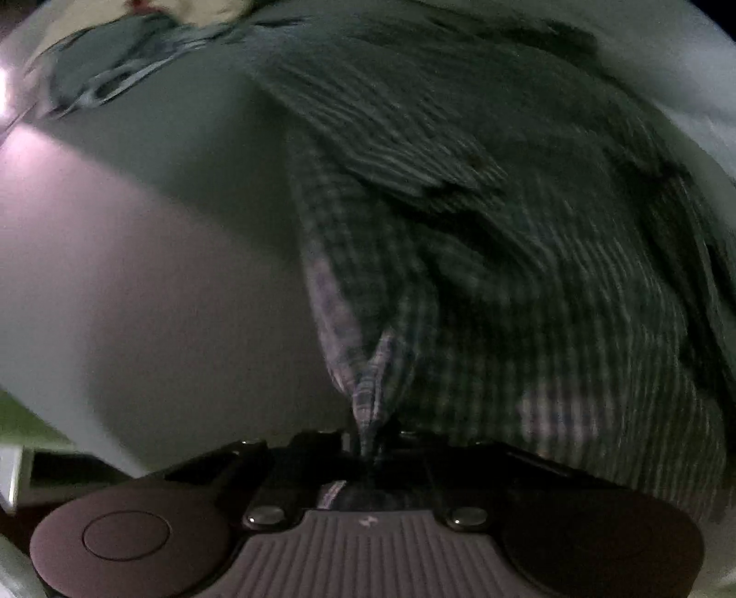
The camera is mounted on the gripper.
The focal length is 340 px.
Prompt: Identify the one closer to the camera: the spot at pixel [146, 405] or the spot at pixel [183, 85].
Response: spot at pixel [146, 405]

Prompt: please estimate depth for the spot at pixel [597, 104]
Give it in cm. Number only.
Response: 21.4

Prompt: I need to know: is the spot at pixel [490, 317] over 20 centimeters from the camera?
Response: No.

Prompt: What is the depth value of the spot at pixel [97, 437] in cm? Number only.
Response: 15.2

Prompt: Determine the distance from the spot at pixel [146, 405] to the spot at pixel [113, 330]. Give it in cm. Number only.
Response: 5.6

